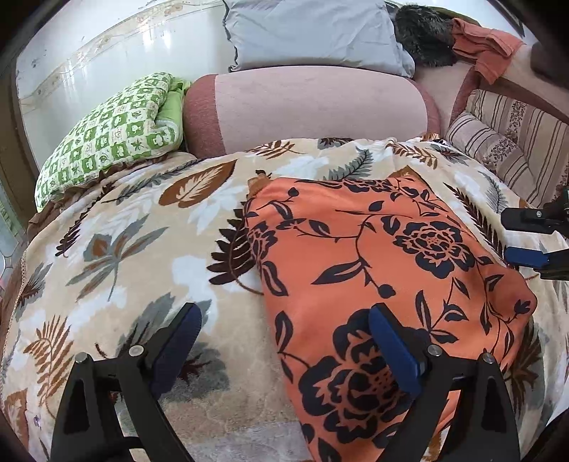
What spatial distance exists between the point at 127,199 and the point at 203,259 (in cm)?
25.3

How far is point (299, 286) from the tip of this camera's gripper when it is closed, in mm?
17

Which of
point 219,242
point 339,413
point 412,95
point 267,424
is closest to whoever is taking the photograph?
point 339,413

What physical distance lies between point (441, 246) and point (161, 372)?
206mm

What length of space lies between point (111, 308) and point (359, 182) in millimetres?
322

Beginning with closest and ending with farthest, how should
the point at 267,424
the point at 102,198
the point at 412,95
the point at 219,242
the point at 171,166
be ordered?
the point at 267,424 → the point at 219,242 → the point at 102,198 → the point at 171,166 → the point at 412,95

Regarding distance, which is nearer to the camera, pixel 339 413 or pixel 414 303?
pixel 339 413

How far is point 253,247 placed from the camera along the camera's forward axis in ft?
0.65

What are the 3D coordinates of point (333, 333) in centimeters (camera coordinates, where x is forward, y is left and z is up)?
(11.5, -2.8, -5.1)

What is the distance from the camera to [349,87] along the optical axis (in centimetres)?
45.3

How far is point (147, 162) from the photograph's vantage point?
1.271 ft

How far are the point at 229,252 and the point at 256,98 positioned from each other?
0.41m

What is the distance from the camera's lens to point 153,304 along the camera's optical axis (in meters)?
0.19

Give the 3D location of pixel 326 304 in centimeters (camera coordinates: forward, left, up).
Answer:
(12.8, -2.6, -3.6)

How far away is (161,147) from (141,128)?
0.07m

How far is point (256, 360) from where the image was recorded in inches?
6.09

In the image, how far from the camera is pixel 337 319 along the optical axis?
119mm

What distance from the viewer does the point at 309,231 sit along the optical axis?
0.18m

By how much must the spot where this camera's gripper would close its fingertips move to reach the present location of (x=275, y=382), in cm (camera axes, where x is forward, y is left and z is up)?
(1.0, 0.6, -6.9)

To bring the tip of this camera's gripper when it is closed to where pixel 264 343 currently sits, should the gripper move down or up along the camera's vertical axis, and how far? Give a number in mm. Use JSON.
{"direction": "down", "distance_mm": 46}

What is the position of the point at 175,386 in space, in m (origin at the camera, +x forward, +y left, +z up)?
(0.133, 0.087, -0.115)

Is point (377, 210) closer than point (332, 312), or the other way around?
point (332, 312)

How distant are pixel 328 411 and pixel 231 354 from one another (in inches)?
3.79

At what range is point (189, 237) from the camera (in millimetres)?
260

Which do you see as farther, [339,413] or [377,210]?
[377,210]

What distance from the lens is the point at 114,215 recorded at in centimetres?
30.2

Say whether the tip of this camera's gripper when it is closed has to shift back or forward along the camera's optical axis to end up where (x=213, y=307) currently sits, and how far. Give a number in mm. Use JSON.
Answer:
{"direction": "forward", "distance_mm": 60}
